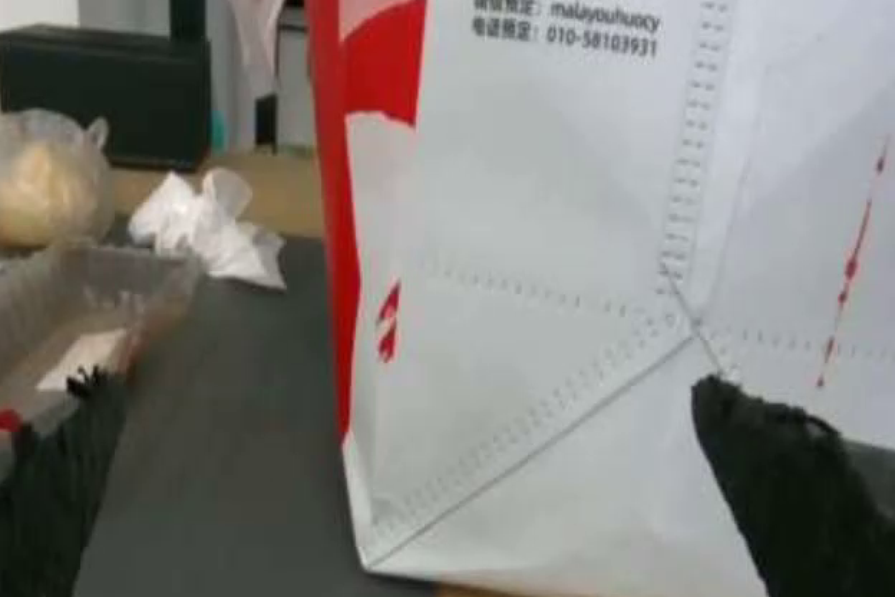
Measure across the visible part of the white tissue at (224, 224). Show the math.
Real size ≈ 10.5 cm
Edges: (152, 193), (278, 248)
Size in the image = √((278 − 152)² + (248 − 193)²) = 137 px
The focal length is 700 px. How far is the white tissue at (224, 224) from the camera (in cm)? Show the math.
Distance = focal length × real size / size in the image = 700 × 10.5 / 137 = 53.6 cm
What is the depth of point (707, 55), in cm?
21.6
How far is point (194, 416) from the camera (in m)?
0.363
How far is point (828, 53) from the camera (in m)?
0.210
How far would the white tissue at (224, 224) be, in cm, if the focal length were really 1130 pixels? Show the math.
Distance = focal length × real size / size in the image = 1130 × 10.5 / 137 = 86.6 cm
